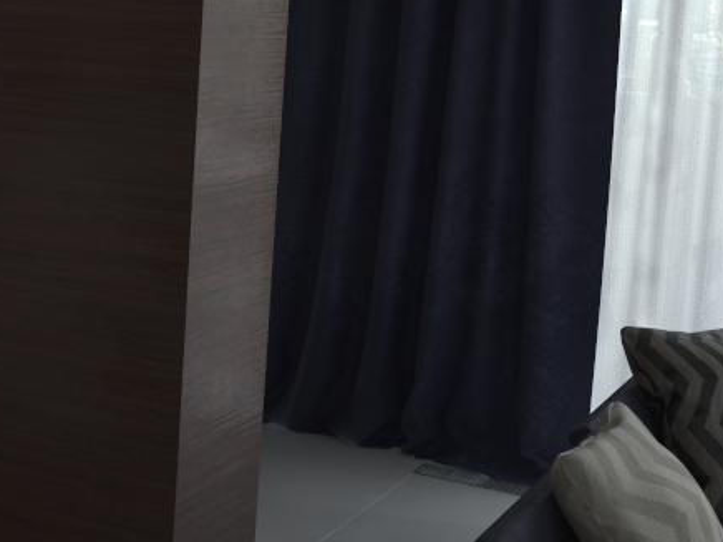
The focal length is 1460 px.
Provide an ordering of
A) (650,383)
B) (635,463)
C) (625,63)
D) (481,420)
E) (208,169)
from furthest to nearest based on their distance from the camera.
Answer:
(481,420) > (625,63) > (650,383) > (208,169) > (635,463)

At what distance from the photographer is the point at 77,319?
351 centimetres

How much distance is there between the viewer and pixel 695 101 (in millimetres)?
4608

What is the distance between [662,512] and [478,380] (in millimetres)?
2123

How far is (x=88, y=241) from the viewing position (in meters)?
3.47

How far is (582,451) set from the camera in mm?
2783

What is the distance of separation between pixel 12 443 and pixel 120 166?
2.56 feet

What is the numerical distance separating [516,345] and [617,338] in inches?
12.4

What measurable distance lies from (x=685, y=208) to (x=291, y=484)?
1484 millimetres

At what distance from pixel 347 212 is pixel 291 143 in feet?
1.02

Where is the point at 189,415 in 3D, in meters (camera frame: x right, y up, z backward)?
(-0.41, -0.34, -3.48)

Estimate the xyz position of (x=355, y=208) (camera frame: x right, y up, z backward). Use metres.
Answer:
(-0.02, 0.21, -4.97)

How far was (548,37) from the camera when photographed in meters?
4.61

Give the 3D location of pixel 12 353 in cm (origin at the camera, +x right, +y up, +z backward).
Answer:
(-87, -21, -360)

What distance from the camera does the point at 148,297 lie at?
3.42m

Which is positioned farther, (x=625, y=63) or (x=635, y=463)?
(x=625, y=63)

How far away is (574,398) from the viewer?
481cm

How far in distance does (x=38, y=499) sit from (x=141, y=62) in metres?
1.13

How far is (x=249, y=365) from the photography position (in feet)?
12.3

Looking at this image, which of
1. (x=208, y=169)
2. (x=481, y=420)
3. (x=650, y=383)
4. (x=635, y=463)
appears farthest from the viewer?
(x=481, y=420)

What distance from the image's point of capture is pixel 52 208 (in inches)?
138

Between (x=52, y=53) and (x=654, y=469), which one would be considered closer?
(x=654, y=469)

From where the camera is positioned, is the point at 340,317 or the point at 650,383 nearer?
the point at 650,383
